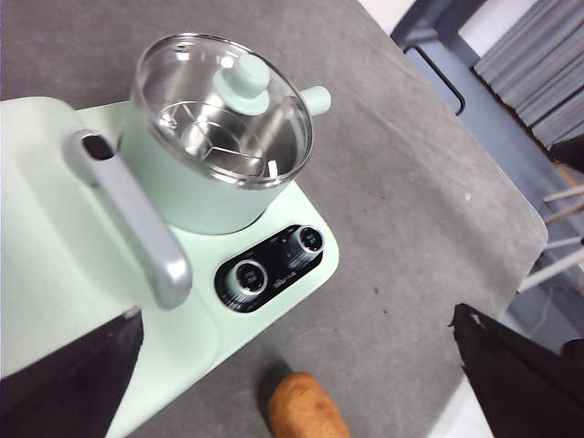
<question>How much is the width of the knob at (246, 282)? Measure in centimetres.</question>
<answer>Approximately 3.8 cm.</answer>
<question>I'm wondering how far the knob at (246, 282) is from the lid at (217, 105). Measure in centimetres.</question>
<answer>approx 15.3 cm</answer>
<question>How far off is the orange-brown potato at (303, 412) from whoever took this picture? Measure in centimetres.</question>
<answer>The camera is 35.2 cm from the orange-brown potato at (303, 412).</answer>
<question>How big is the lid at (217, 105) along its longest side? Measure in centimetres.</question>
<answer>I make the lid at (217, 105) about 15.5 cm.</answer>
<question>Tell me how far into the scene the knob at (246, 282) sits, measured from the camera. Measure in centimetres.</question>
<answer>Somewhere near 35.4 cm.</answer>
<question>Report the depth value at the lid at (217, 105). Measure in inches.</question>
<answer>The camera is 13.9 in from the lid at (217, 105).</answer>
